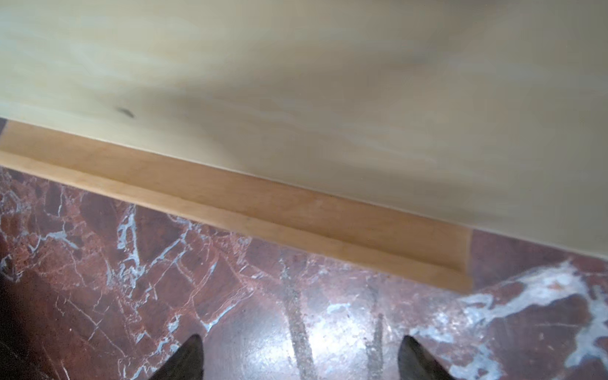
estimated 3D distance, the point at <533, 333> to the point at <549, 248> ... 42 millimetres.
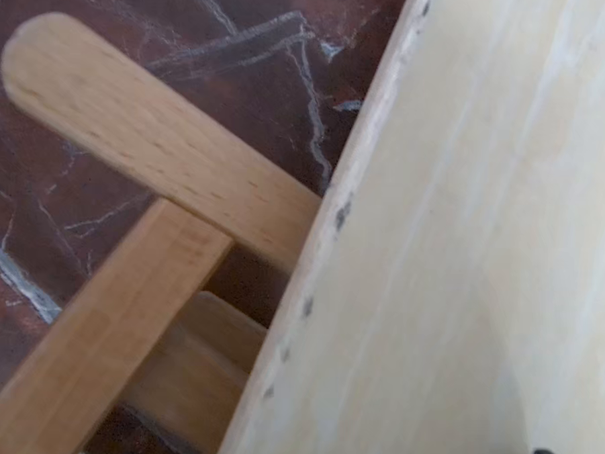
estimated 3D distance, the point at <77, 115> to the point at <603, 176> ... 118 millimetres.
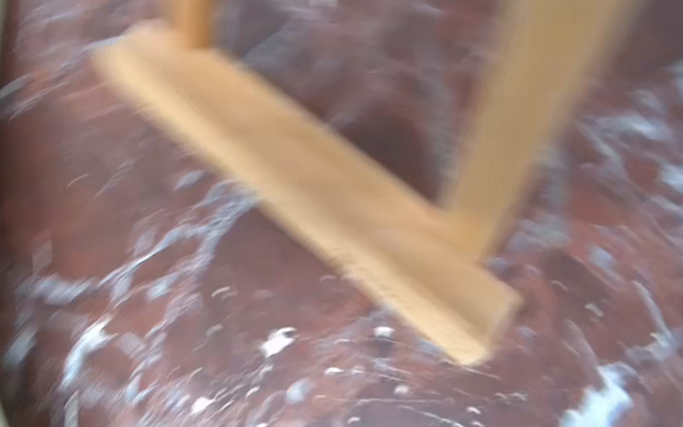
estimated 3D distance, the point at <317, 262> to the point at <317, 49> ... 104 millimetres.
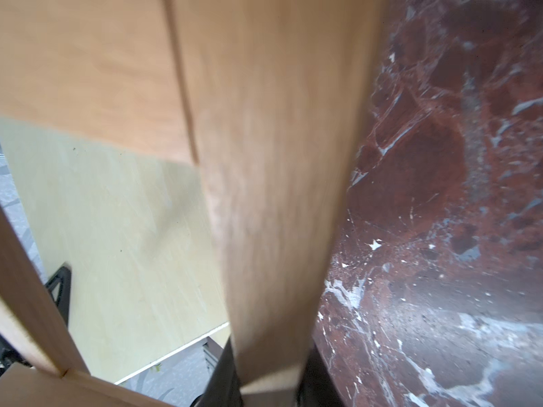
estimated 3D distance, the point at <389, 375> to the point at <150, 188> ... 335 millimetres.
